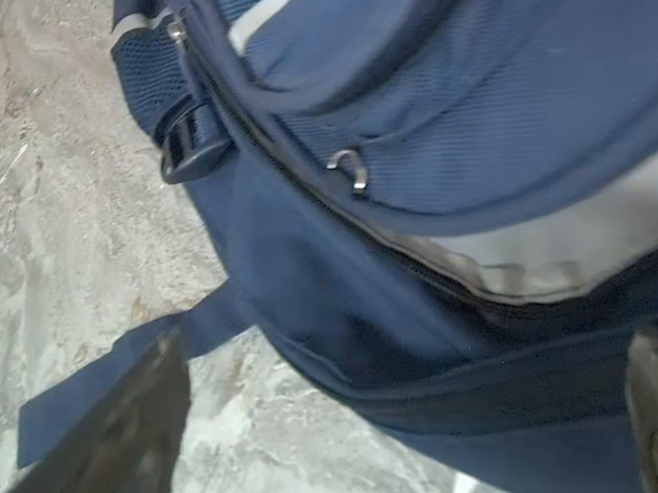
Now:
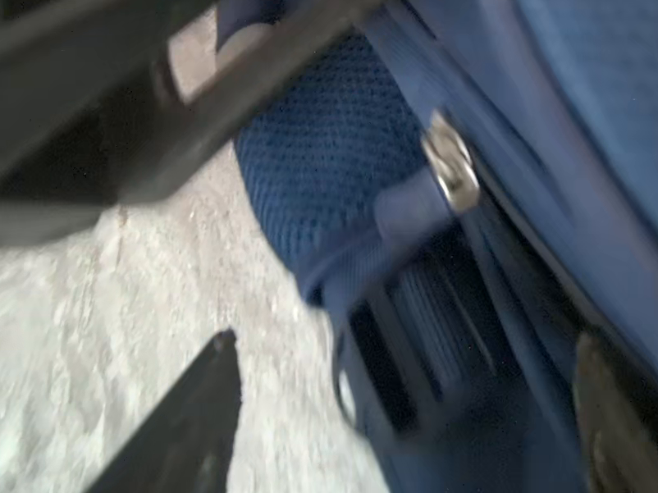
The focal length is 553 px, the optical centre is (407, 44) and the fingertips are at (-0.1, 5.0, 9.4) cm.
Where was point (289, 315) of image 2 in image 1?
[158, 189]
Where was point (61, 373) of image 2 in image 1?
out of view
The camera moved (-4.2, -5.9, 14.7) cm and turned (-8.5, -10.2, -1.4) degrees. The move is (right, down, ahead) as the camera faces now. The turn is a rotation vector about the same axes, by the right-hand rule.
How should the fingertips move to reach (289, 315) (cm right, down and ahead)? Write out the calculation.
In image 1: (158, 189)
Lens distortion: small
Without the rotation = (158, 189) rotated by (8.5, 10.2, 1.4) degrees = (271, 93)
Disparity in y = 93 - 315 = -222 px
Pixels from centre = 93 - 44 = 49 px
Depth = (focal length * move down - pixels from centre * move ahead) / disparity = (553 * (-5.9) - 49 * 14.7) / (-222) = (-3262.7 - 720.3) / (-222) = -3983 / (-222) = 17.9 cm
Right of the camera ≈ -3.8 cm
Down from the camera ≈ 8.2 cm
Offset = (right, down, depth) - fingertips = (-3.8, 8.2, 17.9) - (-0.1, 5.0, 9.4) = (-3.7, 3.2, 8.5) cm
Would closing now pinch that exact spot? no
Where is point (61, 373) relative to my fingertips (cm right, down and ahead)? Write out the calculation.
In image 1: out of view, so can't triangulate
Depth ≈ 22.1 cm
Right of the camera ≈ -13.8 cm
Down from the camera ≈ 12.4 cm
Offset = (right, down, depth) - fingertips = (-13.8, 12.4, 22.1) - (-0.1, 5.0, 9.4) = (-13.7, 7.4, 12.7) cm
Would closing now pinch that exact spot? no
